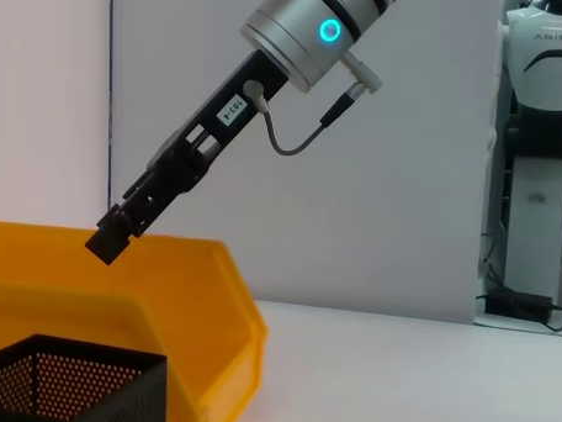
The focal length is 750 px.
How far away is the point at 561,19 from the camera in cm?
208.8

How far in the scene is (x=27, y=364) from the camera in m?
0.36

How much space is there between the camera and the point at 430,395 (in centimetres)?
57.5

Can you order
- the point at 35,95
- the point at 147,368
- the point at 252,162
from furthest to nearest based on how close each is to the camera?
1. the point at 252,162
2. the point at 35,95
3. the point at 147,368

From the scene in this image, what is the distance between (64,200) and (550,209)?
1.95 meters

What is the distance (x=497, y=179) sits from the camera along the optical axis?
2.46 m

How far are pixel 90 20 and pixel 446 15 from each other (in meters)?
0.35

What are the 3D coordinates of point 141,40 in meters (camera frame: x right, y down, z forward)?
(-0.147, -0.180, 0.793)

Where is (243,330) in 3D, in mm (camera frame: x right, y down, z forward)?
(-25, 80, 512)

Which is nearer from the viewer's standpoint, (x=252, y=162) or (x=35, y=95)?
(x=35, y=95)

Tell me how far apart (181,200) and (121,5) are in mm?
214

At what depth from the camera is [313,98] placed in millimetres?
763

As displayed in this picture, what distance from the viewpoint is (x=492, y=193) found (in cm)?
247.3

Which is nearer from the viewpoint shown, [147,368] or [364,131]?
[147,368]

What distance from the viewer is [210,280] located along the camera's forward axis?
0.52 meters

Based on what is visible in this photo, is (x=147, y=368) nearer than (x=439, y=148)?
Yes

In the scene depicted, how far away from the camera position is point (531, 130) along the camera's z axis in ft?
7.41

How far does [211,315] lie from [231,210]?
0.29 m

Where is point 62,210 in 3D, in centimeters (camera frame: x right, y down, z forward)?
(-21.5, -0.1, 75.6)

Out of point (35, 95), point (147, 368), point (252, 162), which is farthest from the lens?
point (252, 162)

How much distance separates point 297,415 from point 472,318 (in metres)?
0.30

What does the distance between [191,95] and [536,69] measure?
1.62m

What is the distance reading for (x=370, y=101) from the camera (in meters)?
0.75
